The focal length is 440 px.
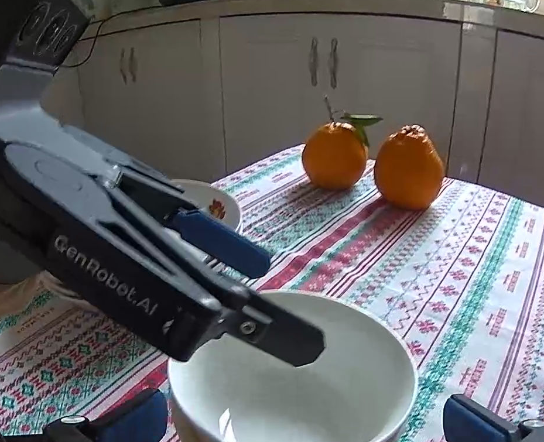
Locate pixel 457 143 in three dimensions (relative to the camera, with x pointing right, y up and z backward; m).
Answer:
(0.476, 0.217, -1.058)

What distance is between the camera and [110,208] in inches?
5.04

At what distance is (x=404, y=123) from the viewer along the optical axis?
1125mm

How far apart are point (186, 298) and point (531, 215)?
0.507m

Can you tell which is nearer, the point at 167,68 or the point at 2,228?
the point at 2,228

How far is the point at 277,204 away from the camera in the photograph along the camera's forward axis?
1.658ft

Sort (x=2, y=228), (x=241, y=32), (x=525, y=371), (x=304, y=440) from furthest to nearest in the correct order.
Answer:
(x=241, y=32), (x=525, y=371), (x=304, y=440), (x=2, y=228)

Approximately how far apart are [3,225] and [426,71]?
110.7 centimetres

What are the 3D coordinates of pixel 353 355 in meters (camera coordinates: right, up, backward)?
(0.037, -0.061, -0.192)

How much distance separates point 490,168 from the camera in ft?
3.375

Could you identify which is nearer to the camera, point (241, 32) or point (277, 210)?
point (277, 210)

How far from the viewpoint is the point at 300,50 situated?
1.208m

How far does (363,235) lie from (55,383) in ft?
1.031

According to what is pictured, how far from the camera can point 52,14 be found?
0.430 ft

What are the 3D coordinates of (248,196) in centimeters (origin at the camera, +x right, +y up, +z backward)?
(-2.9, 3.0, -53.1)

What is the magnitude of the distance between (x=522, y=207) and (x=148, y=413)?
540 mm

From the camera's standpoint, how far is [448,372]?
26.4cm

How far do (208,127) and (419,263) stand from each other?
1.246m

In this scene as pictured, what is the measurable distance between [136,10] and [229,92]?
1.808 feet

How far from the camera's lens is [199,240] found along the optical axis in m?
0.228

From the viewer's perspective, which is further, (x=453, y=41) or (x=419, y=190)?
(x=453, y=41)

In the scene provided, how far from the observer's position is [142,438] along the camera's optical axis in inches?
4.21

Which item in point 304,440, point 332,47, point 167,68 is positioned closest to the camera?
point 304,440
